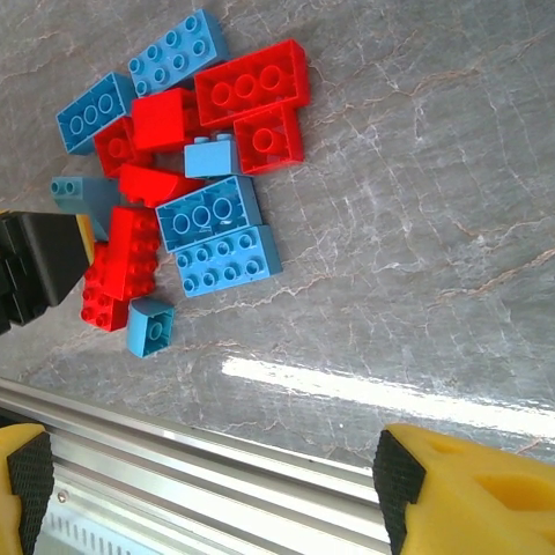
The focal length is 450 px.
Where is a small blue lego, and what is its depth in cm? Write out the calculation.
Position in the image: (194, 45)
Edge pixels: (131, 76), (221, 30)
Size in the image = √((221 - 131)² + (76 - 30)²) = 101 px
Physical size ≈ 6.6 cm
Depth = focal length × physical size / size in the image = 450 × 6.6 / 101 = 29.4 cm
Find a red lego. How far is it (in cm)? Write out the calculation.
Position in the image: (266, 78)
Edge pixels: (197, 101), (306, 69)
Size in the image = √((306 - 197)² + (101 - 69)²) = 114 px
Physical size ≈ 6.6 cm
Depth = focal length × physical size / size in the image = 450 × 6.6 / 114 = 26.1 cm
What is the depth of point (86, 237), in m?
0.296
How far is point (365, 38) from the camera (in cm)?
24.2
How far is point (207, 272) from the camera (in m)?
0.287
